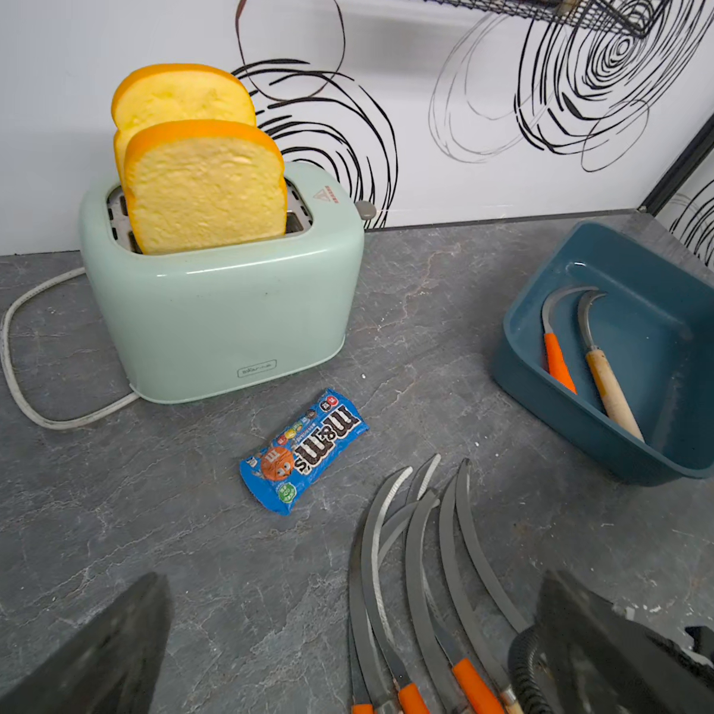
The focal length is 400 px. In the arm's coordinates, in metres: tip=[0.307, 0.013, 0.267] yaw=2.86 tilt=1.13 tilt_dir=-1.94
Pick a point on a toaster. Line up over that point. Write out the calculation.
Toaster: at (223, 318)
Spot straight below the gripper: (292, 656)
Error right in the picture ≈ -0.079 m
Error up in the picture ≈ 0.202 m
Picture right, in the arm's axes = (cos(yaw), sin(yaw)) = (cos(2.86), sin(2.86)) = (-0.961, 0.278)
Picture up, in the arm's axes = (-sin(yaw), cos(yaw)) = (-0.278, -0.961)
Move = error right × picture right + error up × picture up = -0.079 × (-0.961, 0.278) + 0.202 × (-0.278, -0.961) = (0.020, -0.216) m
New position = tip + move = (0.307, 0.013) + (0.020, -0.216) = (0.327, -0.203) m
Distance to move = √(0.020² + (-0.216)²) = 0.217 m
Lined up before moving (within 0.02 m)? 0.217 ≥ 0.02, so no
